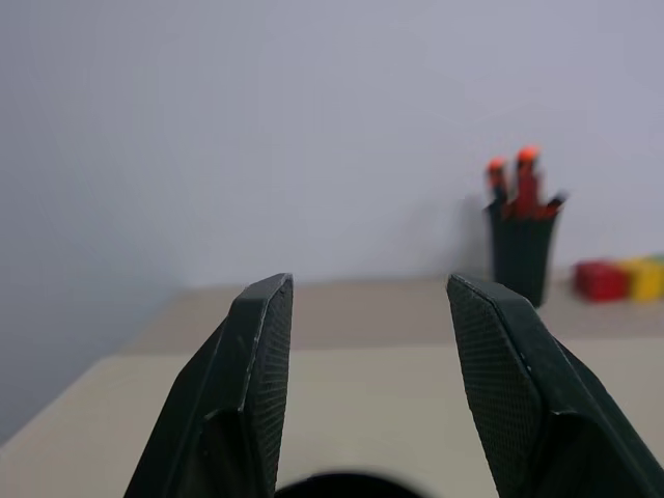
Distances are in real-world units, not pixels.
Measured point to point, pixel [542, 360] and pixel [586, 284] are 552 mm apart.
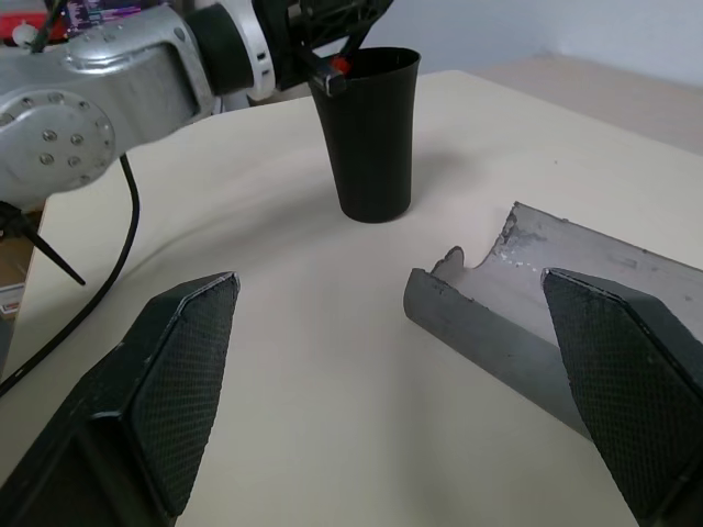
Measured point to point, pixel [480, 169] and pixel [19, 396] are 378 mm apart.
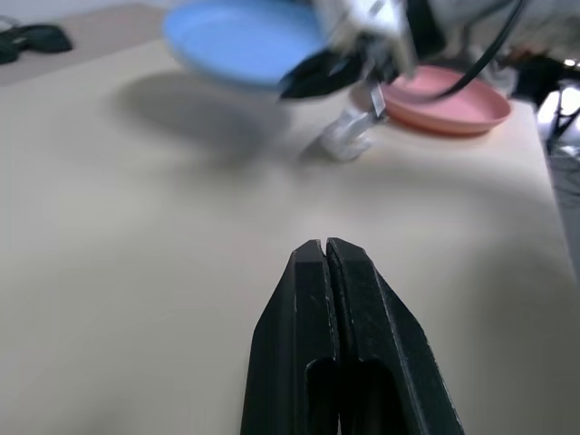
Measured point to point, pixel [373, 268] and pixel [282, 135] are 314 mm apart.
